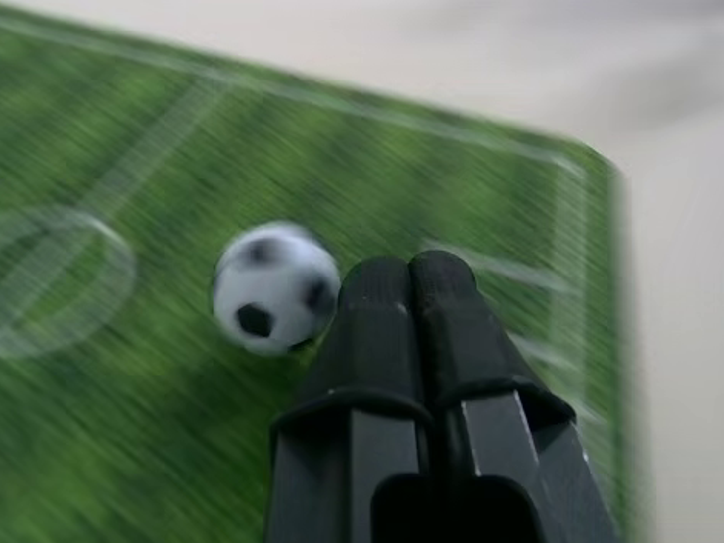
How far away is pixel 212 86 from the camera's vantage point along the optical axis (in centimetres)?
18.5

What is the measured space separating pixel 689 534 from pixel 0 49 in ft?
0.747

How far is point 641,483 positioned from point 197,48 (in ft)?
0.595

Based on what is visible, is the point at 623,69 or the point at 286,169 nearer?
the point at 286,169

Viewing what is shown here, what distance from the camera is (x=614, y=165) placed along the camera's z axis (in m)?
0.172

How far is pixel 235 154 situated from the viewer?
162 millimetres

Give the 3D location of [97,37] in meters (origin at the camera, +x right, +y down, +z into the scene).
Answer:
(-0.091, -0.080, 0.204)

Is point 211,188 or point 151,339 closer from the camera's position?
point 151,339

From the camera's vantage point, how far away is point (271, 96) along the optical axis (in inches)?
7.23

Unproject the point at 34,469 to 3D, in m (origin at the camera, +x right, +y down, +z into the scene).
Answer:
(-0.054, 0.033, 0.100)

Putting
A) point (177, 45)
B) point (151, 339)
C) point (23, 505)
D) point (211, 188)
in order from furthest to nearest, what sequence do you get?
point (177, 45), point (211, 188), point (151, 339), point (23, 505)

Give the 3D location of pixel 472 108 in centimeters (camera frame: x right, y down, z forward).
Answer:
(3.4, -5.1, 18.8)

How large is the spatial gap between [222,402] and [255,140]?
0.083 meters

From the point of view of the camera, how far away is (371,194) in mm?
154

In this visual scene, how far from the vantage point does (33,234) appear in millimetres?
136

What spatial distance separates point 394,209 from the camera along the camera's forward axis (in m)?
0.150

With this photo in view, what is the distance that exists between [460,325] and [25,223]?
110 mm

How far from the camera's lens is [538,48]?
221 millimetres

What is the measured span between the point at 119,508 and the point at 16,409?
0.089ft

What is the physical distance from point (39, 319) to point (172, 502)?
0.158ft

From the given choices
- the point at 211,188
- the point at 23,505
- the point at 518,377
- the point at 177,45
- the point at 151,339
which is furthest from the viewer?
the point at 177,45

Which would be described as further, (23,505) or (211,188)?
(211,188)

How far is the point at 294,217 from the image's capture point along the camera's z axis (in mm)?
145
